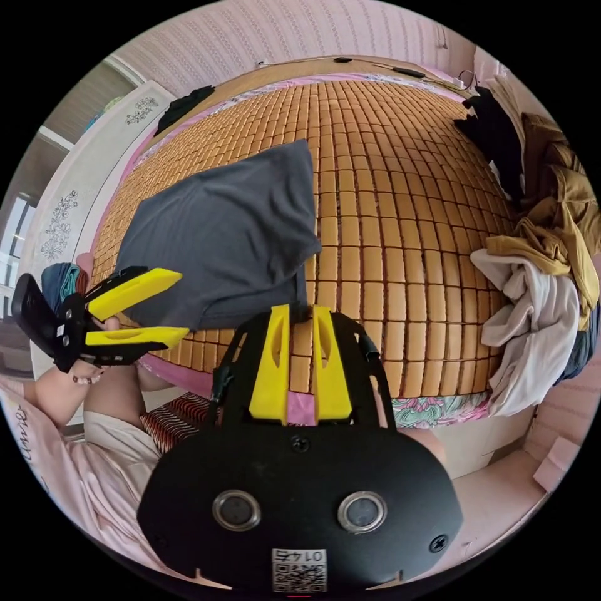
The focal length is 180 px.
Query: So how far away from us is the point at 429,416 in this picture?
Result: Around 153 millimeters.
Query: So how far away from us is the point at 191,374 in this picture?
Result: Around 227 millimeters.
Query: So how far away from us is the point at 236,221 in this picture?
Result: Around 227 millimeters.
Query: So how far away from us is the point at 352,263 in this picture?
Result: Around 188 millimeters.
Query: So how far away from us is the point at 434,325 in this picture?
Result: Around 158 millimeters.
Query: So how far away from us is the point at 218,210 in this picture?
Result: Around 239 millimeters.
